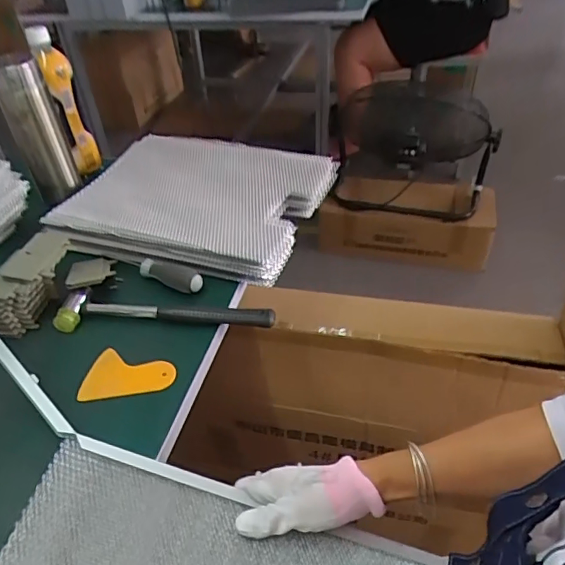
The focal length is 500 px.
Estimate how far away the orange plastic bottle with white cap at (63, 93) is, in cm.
77.1
